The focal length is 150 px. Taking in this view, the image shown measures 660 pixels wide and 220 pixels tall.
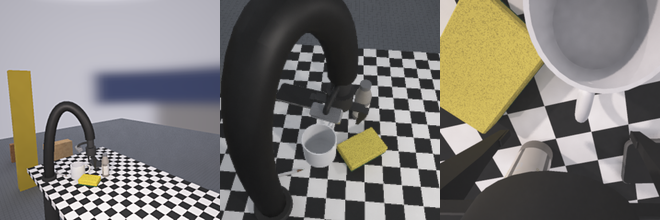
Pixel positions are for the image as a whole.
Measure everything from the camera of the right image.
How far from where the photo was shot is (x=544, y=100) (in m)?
0.19

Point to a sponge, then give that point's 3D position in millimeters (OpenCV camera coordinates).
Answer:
(480, 63), at (-58, -41, 150)

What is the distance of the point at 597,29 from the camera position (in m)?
0.14

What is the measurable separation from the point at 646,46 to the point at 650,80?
61 millimetres

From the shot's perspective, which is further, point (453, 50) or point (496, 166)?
point (496, 166)

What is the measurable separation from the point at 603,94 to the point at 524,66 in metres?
0.09

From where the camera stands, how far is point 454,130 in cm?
22.6

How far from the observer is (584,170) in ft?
0.72

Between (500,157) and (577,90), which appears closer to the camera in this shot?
(577,90)

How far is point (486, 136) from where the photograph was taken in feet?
0.73

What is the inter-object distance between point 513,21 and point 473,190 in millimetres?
256

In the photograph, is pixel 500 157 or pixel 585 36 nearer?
pixel 585 36

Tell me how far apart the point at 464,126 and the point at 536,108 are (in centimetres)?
9.7

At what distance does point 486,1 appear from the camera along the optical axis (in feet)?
0.42

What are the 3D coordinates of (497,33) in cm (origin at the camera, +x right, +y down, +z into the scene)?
(-4.0, -6.2, 13.7)

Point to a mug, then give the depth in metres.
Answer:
(607, 41), 0.144 metres

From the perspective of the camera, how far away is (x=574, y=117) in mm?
188

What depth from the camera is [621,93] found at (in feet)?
0.54

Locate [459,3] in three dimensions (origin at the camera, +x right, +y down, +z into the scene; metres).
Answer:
(-0.067, -0.082, 0.133)
